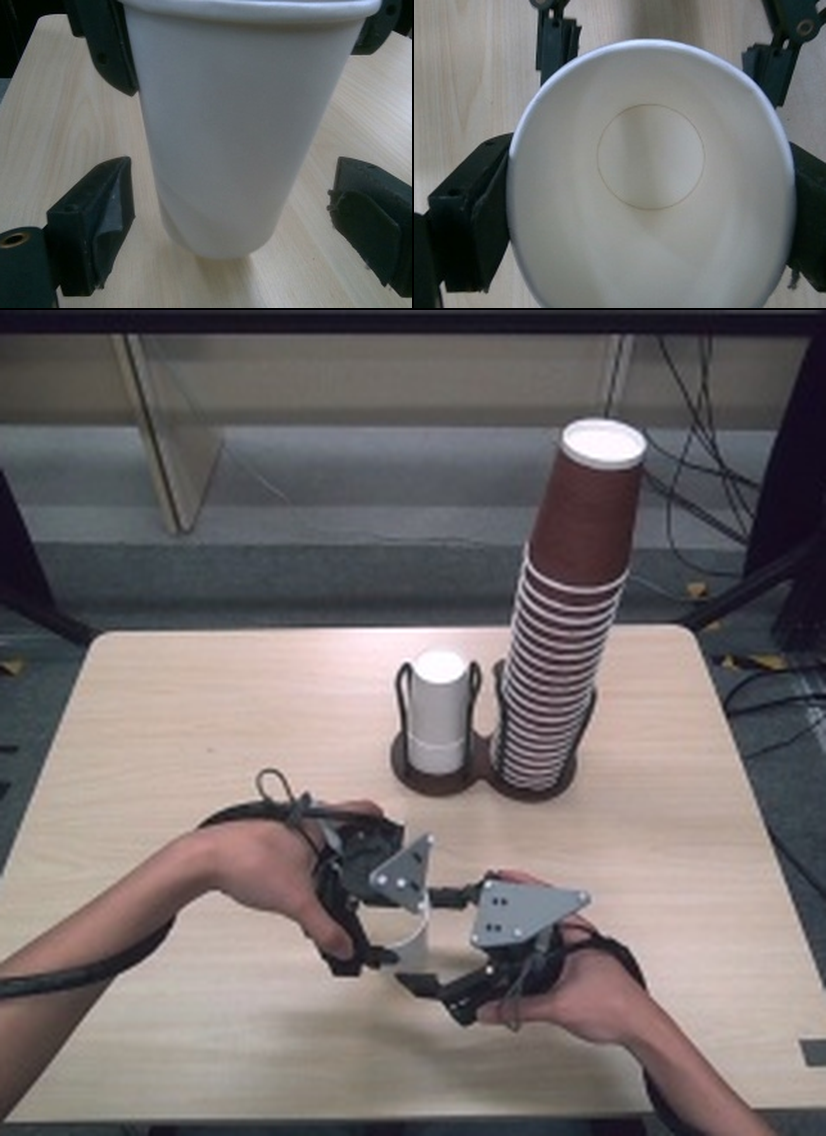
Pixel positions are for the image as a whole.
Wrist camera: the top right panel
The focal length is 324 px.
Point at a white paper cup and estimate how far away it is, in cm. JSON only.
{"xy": [649, 174], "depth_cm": 11.9}
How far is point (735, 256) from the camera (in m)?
0.084
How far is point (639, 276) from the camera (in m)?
0.092
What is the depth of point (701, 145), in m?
0.109
